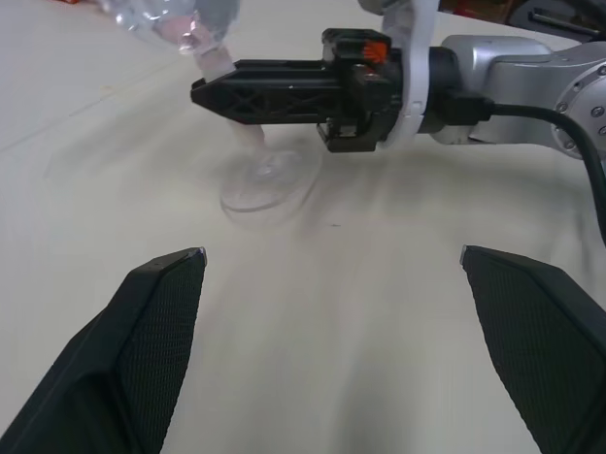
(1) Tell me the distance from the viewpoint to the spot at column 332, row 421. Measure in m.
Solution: approximately 0.156 meters
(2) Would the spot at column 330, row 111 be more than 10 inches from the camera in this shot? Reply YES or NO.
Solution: NO
